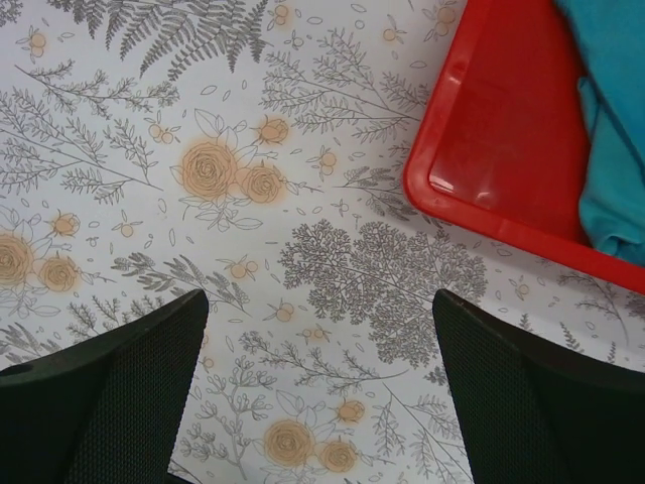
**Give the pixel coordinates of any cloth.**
(x=617, y=131)

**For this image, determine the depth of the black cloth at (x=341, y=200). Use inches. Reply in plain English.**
I don't see the black cloth anywhere in the frame.

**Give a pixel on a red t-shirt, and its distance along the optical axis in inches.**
I'd need a view that shows the red t-shirt, and this one doesn't.

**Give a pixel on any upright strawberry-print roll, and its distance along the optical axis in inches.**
I can't spot any upright strawberry-print roll.

